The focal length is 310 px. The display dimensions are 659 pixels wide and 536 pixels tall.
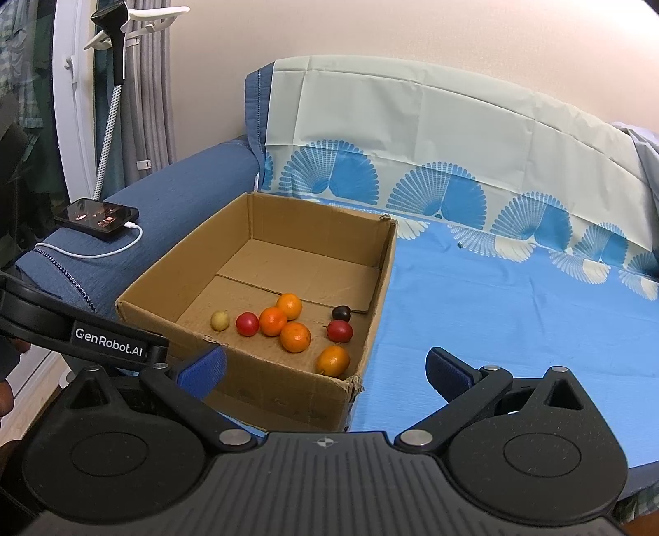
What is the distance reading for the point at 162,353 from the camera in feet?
0.432

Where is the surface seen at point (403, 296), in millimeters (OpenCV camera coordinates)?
(140, 37, 552)

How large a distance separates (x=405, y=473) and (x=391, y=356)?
1.337 feet

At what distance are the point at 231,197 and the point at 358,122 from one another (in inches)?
14.56

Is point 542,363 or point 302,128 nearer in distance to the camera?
point 542,363

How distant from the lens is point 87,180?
0.885 m

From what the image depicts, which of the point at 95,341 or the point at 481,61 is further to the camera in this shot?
the point at 481,61

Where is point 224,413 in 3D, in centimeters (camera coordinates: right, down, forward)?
(-12.5, 16.9, 33.7)

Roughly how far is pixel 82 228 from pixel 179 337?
0.836ft

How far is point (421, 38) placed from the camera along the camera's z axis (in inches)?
27.04

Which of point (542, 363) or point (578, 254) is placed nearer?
point (542, 363)

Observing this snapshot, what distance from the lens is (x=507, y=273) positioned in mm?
617

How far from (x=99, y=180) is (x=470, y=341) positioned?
3.249 feet

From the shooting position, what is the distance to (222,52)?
81.9 cm

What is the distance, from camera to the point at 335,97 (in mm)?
702

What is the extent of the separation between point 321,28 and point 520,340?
3.226ft

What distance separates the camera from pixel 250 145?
0.771 m

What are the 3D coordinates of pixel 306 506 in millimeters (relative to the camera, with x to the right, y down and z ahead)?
(-3, 37, 39)

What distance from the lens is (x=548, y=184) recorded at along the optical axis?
2.195ft

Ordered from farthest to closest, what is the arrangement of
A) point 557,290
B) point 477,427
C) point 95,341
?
point 557,290 → point 95,341 → point 477,427

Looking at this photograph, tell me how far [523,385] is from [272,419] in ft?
0.942

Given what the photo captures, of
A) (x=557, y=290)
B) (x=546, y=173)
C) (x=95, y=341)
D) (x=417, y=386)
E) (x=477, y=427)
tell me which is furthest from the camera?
(x=546, y=173)

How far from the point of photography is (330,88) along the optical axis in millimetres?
696
